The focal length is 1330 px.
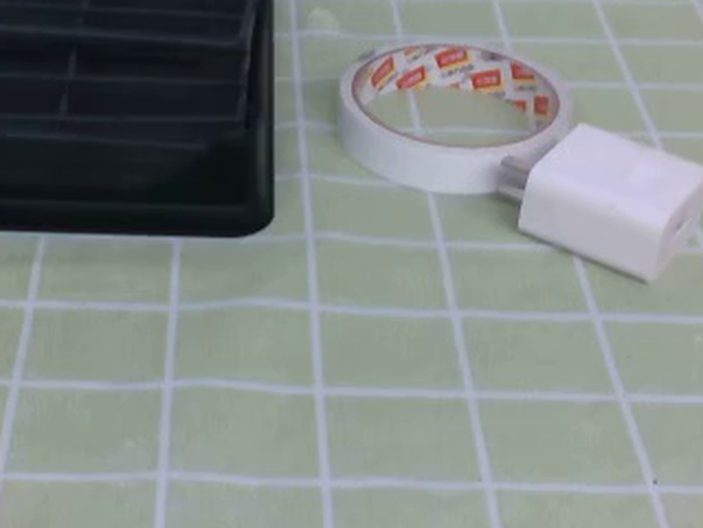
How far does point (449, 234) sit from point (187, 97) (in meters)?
0.116

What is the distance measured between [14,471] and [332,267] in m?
0.149

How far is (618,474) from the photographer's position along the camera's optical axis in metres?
0.420

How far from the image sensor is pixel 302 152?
54.8 cm

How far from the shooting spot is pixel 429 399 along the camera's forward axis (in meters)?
0.438

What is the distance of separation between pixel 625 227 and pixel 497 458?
11.5 cm

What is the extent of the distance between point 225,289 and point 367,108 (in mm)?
140

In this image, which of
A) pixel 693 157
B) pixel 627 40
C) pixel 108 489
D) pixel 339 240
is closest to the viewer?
pixel 108 489

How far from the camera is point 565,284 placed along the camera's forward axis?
0.496 metres

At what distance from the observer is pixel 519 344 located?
465mm

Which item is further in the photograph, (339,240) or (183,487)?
(339,240)

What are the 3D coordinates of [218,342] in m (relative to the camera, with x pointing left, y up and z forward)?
(0.045, -0.026, 0.448)

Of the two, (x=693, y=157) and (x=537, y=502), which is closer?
(x=537, y=502)

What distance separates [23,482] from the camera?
38.7 cm

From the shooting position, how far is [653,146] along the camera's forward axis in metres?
0.581

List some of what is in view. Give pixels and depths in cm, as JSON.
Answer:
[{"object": "white block", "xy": [616, 201], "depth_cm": 49.2}]

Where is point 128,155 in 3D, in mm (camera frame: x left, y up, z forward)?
(80, 39, 478)

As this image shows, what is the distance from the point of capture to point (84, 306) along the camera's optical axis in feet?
1.492
